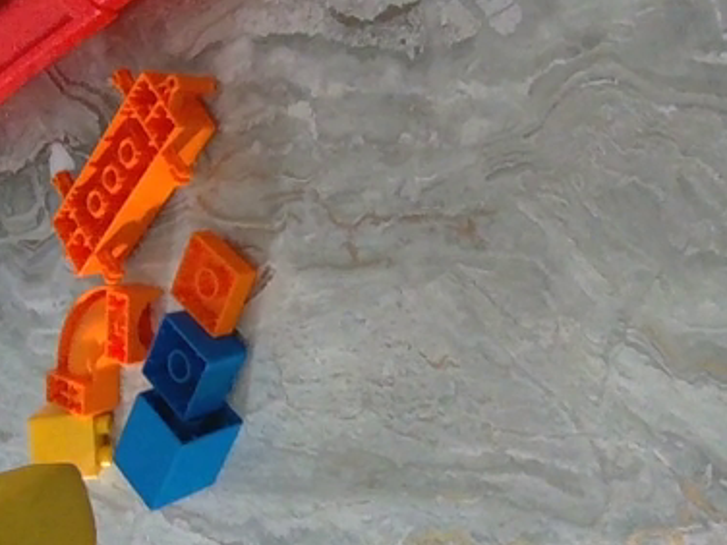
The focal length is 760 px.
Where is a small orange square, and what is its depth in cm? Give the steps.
Location: (213, 281)
Opposite edges: (196, 319), (231, 244)
Apparent span = sqrt((231 - 196)^2 + (319 - 244)^2) = 83 px
Actual span ≈ 3.5 cm
Distance = focal length * actual span / apparent span = 760 * 3.5 / 83 = 32.0 cm
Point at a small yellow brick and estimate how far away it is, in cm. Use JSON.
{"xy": [62, 435], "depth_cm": 35.2}
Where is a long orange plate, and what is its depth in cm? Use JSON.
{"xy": [128, 167], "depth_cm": 31.3}
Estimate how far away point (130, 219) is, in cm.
32.4
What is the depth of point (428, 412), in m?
0.267
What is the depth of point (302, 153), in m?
0.291
